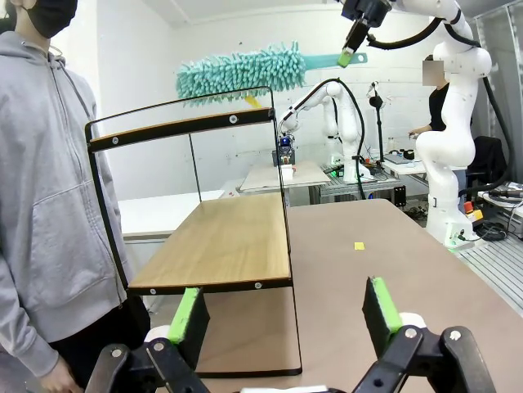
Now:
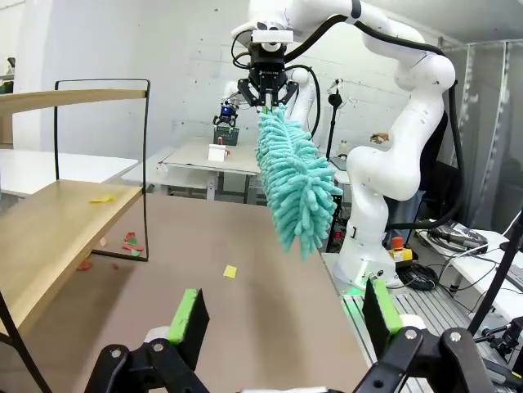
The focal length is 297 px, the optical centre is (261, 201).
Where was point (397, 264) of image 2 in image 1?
[473, 223]
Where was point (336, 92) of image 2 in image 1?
[375, 94]
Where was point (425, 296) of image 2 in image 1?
[500, 244]
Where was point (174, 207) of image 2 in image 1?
hidden
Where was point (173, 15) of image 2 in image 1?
[203, 57]
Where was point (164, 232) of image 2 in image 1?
[290, 233]
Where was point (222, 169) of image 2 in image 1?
[296, 184]
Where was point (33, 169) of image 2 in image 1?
[128, 213]
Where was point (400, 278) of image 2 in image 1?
[477, 234]
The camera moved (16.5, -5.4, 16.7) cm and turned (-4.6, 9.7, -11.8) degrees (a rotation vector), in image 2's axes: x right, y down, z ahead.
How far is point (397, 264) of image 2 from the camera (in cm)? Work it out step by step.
In image 1: (473, 223)
Lens distortion: too large to triangulate
Depth by eye ≈ 90.5 cm
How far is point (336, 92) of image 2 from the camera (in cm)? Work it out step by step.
In image 1: (375, 94)
Lens distortion: too large to triangulate
Depth by eye ≈ 212.4 cm
